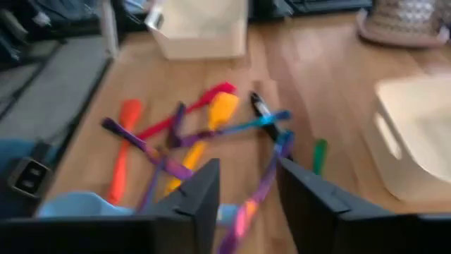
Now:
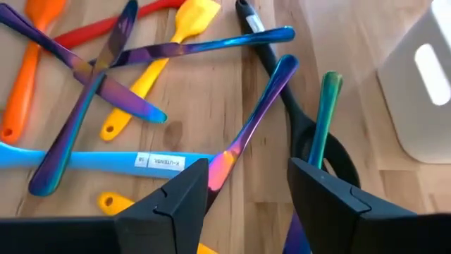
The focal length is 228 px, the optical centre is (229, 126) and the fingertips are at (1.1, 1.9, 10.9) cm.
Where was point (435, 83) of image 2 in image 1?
[393, 145]
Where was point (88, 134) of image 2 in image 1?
[157, 195]
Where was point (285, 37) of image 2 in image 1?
[285, 118]
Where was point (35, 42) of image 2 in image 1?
[125, 139]
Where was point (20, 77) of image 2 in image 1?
[117, 163]
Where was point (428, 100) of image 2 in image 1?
[393, 156]
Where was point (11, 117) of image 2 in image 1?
[114, 188]
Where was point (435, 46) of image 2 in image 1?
[385, 117]
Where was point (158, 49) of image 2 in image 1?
[198, 135]
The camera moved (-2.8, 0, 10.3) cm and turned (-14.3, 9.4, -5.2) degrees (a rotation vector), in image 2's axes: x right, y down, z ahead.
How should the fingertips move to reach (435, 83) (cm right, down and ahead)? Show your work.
Same point in image 1: (393, 145)
Lens distortion: small
With the camera's turn undone = (393, 145) rotated by (14.3, -9.4, 5.2) degrees = (342, 101)
Parallax in x = 342 - 435 = -93 px
Pixels from centre = 342 - 229 = 113 px
Depth = (focal length * move right - pixels from centre * move ahead) / parallax = (228 * (-2.8) - 113 * 10.3) / (-93) = (-638.4 - 1163.9) / (-93) = -1802.3 / (-93) = 19.4 cm
Right of the camera: about 17.8 cm
Down from the camera: about -3.7 cm
From the fingertips = (right, down, depth) - fingertips = (17.8, -3.7, 19.4) - (1.1, 1.9, 10.9) = (16.7, -5.6, 8.5) cm
Would closing now pinch that exact spot? no
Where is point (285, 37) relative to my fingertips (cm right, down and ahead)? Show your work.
Same point in image 1: (285, 118)
Lens distortion: small
With the camera's turn undone = (285, 118) rotated by (14.3, -9.4, 5.2) degrees = (251, 64)
Parallax in x = 251 - 285 = -34 px
Pixels from centre = 251 - 229 = 22 px
Depth = (focal length * move right - pixels from centre * move ahead) / parallax = (228 * (-2.8) - 22 * 10.3) / (-34) = (-638.4 - 226.6) / (-34) = -865 / (-34) = 25.4 cm
Right of the camera: about 6.3 cm
Down from the camera: about -10.1 cm
From the fingertips = (right, down, depth) - fingertips = (6.3, -10.1, 25.4) - (1.1, 1.9, 10.9) = (5.2, -12.0, 14.5) cm
Would closing now pinch that exact spot? no
